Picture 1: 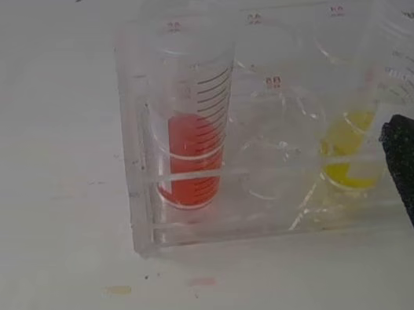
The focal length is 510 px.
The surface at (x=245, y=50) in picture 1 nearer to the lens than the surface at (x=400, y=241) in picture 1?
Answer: No.
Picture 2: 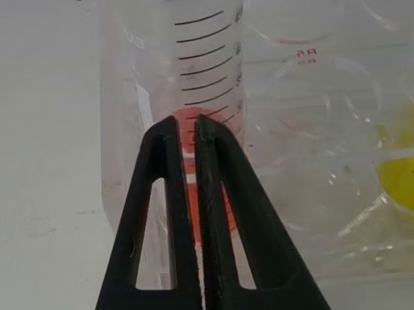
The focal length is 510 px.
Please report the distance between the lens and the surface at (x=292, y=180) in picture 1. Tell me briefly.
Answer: 26.7 cm or so.
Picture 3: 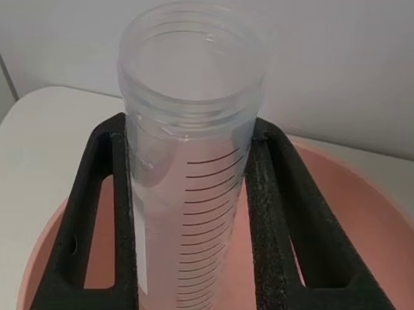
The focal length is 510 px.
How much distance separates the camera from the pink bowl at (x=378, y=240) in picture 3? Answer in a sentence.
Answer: I'd estimate 20.8 cm.
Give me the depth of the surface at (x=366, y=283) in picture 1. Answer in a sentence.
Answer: It's about 24.5 cm away.
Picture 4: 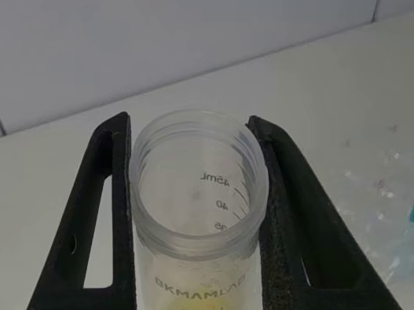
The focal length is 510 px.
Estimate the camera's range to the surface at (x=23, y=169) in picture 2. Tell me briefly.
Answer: Looks like 22.3 cm.
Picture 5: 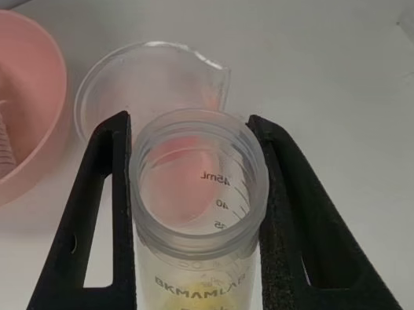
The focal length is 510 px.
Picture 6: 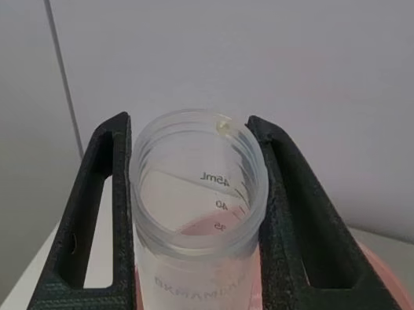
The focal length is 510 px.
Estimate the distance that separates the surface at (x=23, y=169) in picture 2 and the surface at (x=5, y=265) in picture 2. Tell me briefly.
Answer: Looks like 4.6 cm.
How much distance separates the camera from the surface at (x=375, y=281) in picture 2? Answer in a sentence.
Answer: It's about 19.4 cm away.
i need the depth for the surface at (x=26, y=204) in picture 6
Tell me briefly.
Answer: Looks like 52.5 cm.
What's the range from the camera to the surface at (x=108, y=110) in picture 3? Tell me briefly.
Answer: Roughly 33.2 cm.
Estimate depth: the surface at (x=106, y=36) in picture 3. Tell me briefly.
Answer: 28.9 cm from the camera.
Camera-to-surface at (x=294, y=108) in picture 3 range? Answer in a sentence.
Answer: It's 30.2 cm away.
